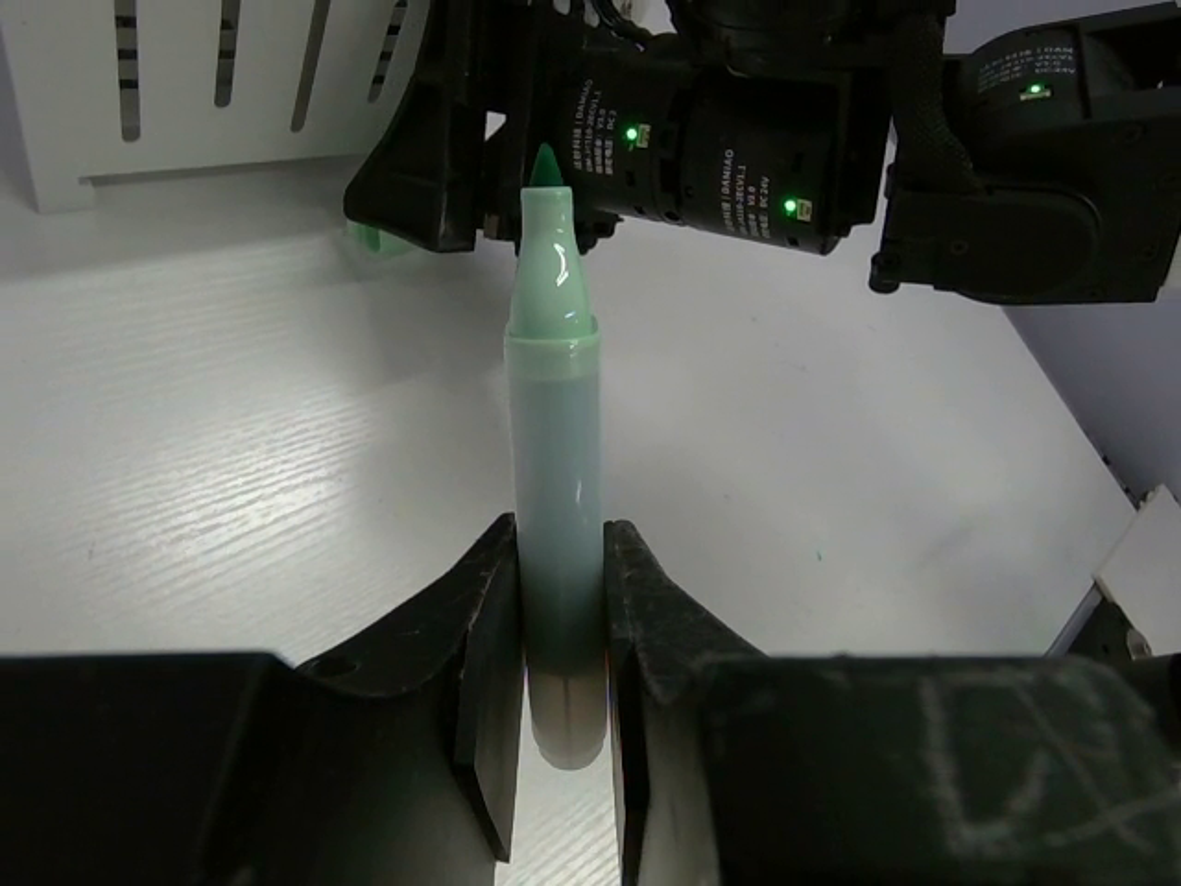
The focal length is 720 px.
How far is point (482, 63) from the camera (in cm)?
24.2
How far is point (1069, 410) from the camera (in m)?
0.616
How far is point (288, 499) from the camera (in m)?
0.273
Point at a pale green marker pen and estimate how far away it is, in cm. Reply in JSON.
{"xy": [550, 336], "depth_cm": 10.0}
